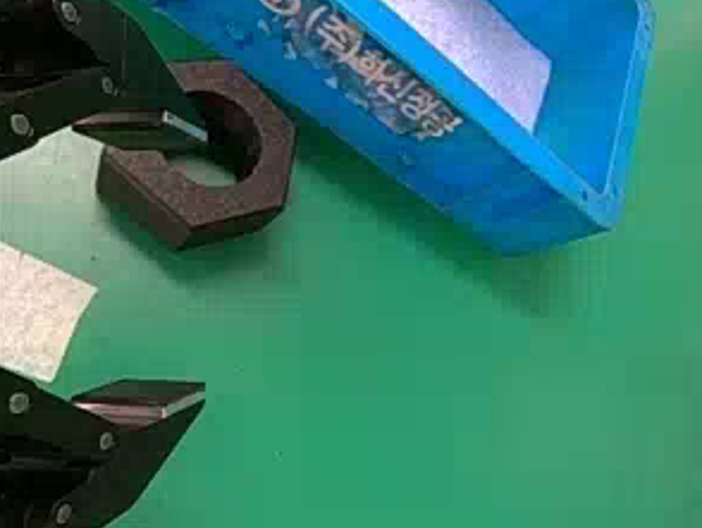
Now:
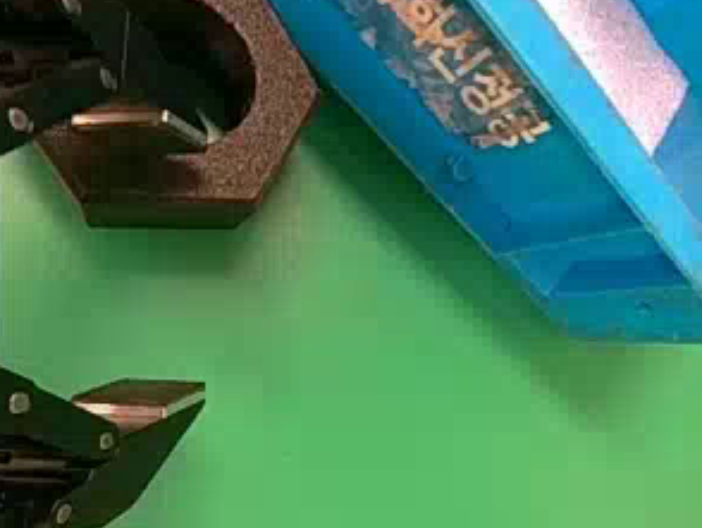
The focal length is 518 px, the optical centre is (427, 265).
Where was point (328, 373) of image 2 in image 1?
[353, 308]
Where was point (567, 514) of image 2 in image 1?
[528, 377]
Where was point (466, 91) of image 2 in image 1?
[404, 107]
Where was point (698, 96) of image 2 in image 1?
[559, 71]
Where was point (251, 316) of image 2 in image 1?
[297, 279]
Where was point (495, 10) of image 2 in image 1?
[417, 63]
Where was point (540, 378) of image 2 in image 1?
[490, 289]
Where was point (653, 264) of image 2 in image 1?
[539, 193]
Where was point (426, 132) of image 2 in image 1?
[380, 137]
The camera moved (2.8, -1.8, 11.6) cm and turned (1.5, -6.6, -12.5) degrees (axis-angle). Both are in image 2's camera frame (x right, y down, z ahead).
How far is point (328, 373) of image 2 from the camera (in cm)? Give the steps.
Same point in image 1: (353, 308)
Lens distortion: small
Without the rotation = (353, 308) rotated by (-1.5, 6.6, 12.5) degrees = (404, 311)
Shift in x = 404 - 328 = 76 px
Pixels from centre = 404 - 427 = -23 px
Depth = (focal length × move right - pixels from centre × move ahead) / shift = (518 × 2.8 - (-23) × 11.6) / 76 = (1450.4 - (-266.8)) / 76 = 1717.2 / 76 = 22.6 cm
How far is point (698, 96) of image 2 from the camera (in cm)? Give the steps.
Same point in image 1: (559, 71)
Lens distortion: small
Without the rotation = (559, 71) rotated by (-1.5, 6.6, 12.5) degrees = (662, 119)
Shift in x = 662 - 698 = -36 px
Pixels from centre = 662 - 427 = 235 px
Depth = (focal length × move right - pixels from centre × move ahead) / shift = (518 × 2.8 - 235 × 11.6) / (-36) = (1450.4 - 2726) / (-36) = -1275.6 / (-36) = 35.4 cm
